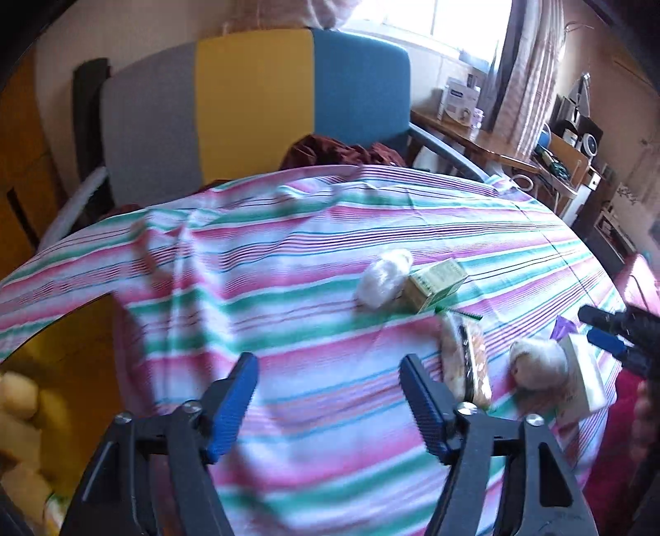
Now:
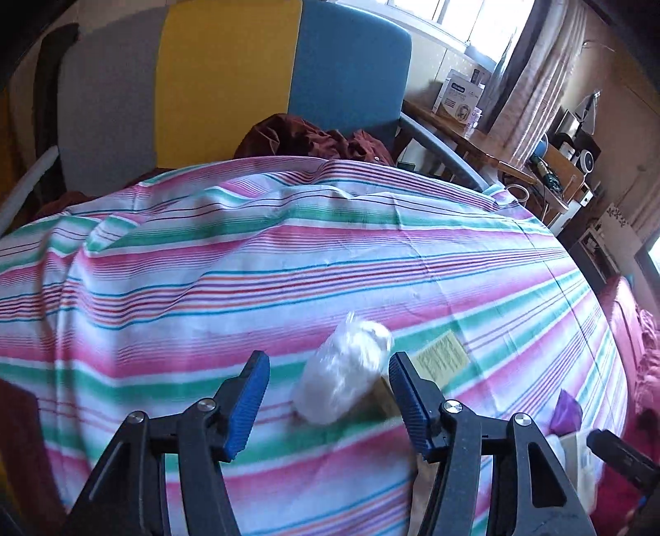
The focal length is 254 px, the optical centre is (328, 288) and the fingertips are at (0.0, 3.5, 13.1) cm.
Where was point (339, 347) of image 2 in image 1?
[382, 258]
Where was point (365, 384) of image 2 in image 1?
[399, 278]
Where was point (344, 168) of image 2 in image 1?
[370, 170]
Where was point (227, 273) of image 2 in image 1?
[305, 233]
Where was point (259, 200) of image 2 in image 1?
[316, 192]
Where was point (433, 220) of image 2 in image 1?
[439, 203]
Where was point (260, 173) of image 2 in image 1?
[309, 177]
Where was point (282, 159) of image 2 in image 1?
[324, 167]
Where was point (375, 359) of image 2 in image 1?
[403, 266]
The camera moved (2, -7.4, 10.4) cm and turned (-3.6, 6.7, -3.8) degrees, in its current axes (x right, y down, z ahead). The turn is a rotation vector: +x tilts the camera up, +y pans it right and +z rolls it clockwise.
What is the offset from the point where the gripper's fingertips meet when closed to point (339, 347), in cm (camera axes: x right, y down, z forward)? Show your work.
Match in image 1: (382, 258)
Lens distortion: small
Without the rotation = (382, 258) rotated by (3.6, -6.7, 3.8) degrees = (354, 245)
Disparity in y = 245 - 347 = -102 px
Pixels from centre = 245 - 288 = -43 px
Depth = (focal length × move down - pixels from centre × move ahead) / disparity = (254 × (-7.4) - (-43) × 10.4) / (-102) = (-1879.6 - (-447.2)) / (-102) = -1432.4 / (-102) = 14.0 cm
Right of the camera = (x - centre x) × depth / focal length = (339 - 328) × 14.0 / 254 = 0.6 cm
Down from the camera = (y - centre y) × depth / focal length = (347 - 288) × 14.0 / 254 = 3.3 cm
Offset = (right, down, depth) - fingertips = (0.6, 3.3, 14.0) - (0.0, 3.5, 13.1) = (0.6, -0.2, 0.9) cm
Between the fingers? maybe
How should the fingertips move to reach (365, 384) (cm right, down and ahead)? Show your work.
Match in image 1: (399, 278)
Lens distortion: small
Without the rotation = (399, 278) rotated by (3.6, -6.7, 3.8) degrees = (369, 266)
Disparity in y = 266 - 384 = -118 px
Pixels from centre = 266 - 288 = -22 px
Depth = (focal length × move down - pixels from centre × move ahead) / disparity = (254 × (-7.4) - (-22) × 10.4) / (-118) = (-1879.6 - (-228.8)) / (-118) = -1650.8 / (-118) = 14.0 cm
Right of the camera ≈ 2.2 cm
Down from the camera ≈ 5.6 cm
Offset = (right, down, depth) - fingertips = (2.2, 5.6, 14.0) - (0.0, 3.5, 13.1) = (2.2, 2.1, 0.9) cm
Between the fingers? no
